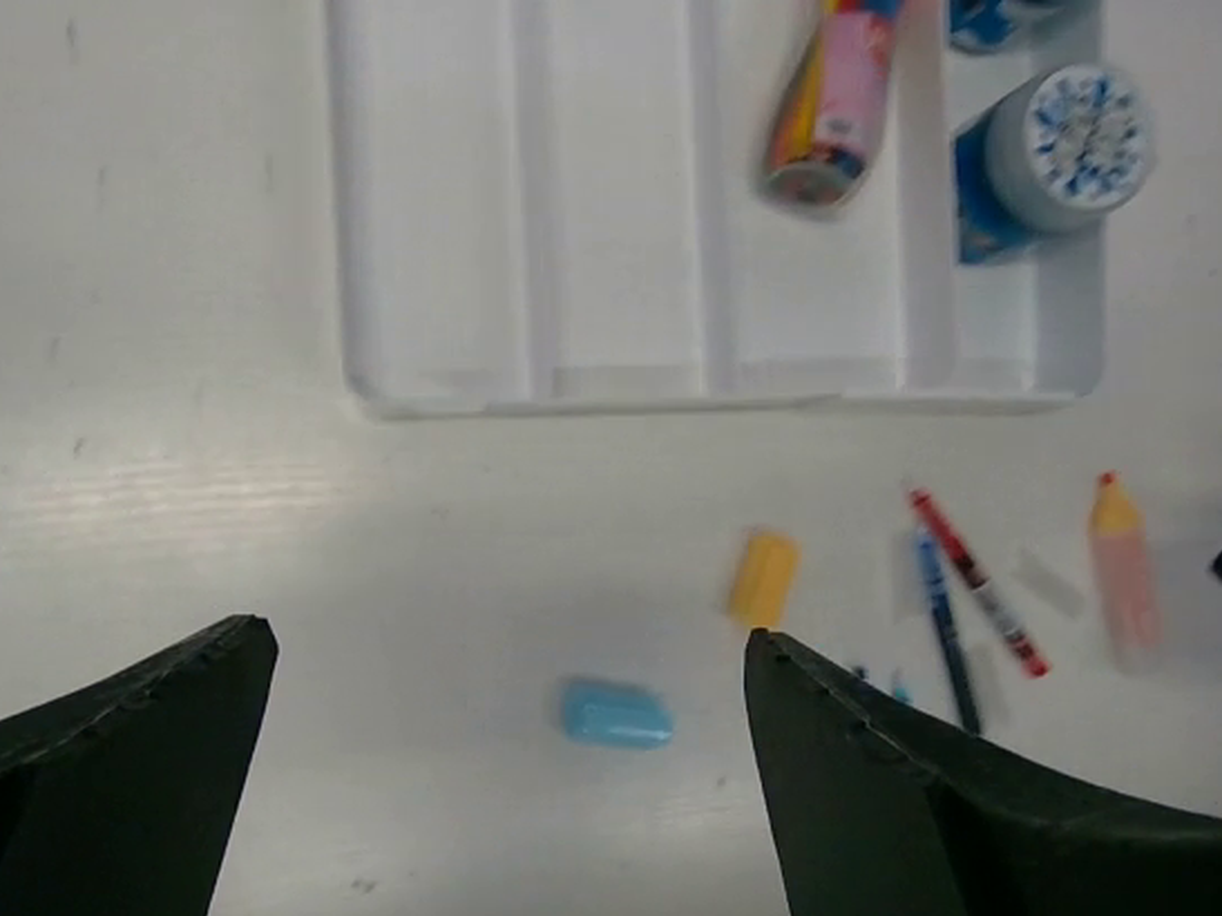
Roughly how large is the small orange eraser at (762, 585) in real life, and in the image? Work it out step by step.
Real span ≈ 4.4 cm
Endpoints: (748, 629), (779, 535)
Span in the image = √((779 − 748)² + (629 − 535)²) = 99 px
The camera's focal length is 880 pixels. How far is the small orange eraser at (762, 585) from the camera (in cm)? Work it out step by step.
Depth = focal length × real span / span in the image = 880 × 4.4 / 99 = 39.1 cm
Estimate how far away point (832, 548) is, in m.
0.41
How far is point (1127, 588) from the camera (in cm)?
44.1
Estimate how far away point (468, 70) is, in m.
0.37
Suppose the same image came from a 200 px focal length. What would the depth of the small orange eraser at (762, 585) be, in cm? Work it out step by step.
Depth = focal length × real span / span in the image = 200 × 4.4 / 99 = 8.9 cm
